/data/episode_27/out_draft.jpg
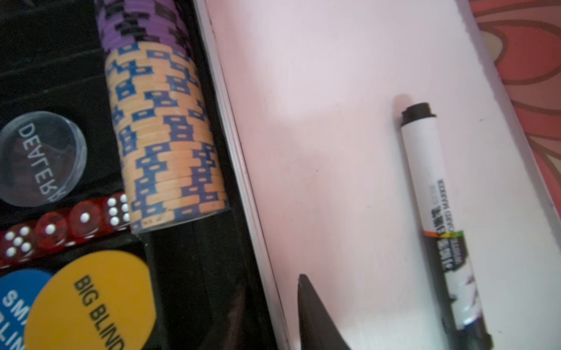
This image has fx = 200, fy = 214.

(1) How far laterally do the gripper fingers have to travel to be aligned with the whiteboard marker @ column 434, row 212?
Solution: Something like 3.4 inches to the right.
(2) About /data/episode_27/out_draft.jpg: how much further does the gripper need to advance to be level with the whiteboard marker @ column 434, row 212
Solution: It's 0.9 inches.
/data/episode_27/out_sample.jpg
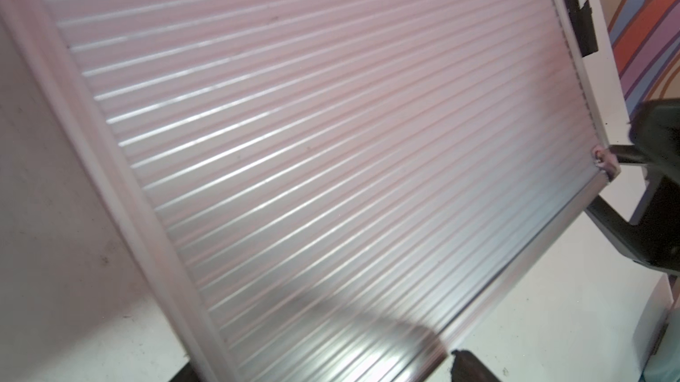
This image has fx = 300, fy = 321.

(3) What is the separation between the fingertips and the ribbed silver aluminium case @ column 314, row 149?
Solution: The gap is 2.6 inches.
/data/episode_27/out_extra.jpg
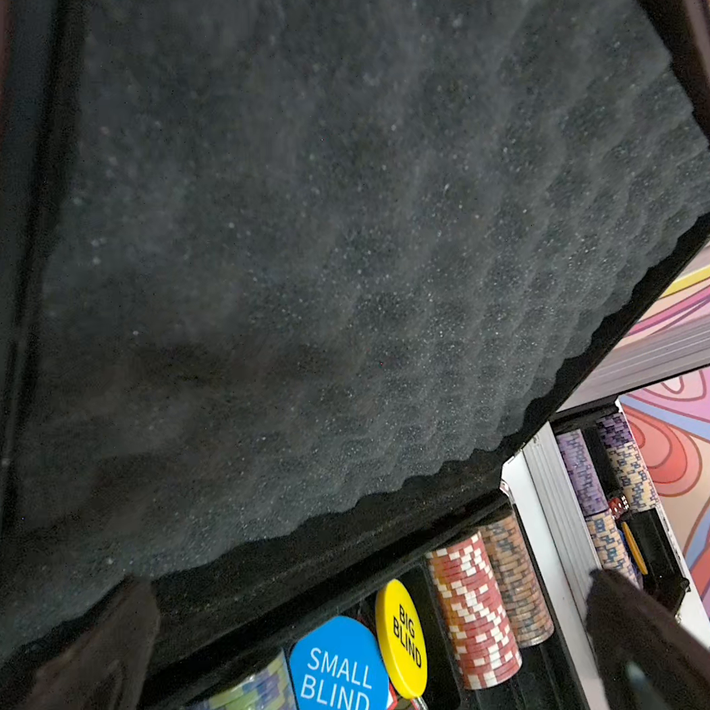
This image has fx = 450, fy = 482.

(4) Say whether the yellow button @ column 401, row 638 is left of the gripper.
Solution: No.
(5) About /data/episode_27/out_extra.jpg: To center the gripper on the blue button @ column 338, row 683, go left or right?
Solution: The blue button @ column 338, row 683? left.
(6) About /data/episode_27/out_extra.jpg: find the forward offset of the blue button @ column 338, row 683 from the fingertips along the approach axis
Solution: Looks like 2.1 inches.
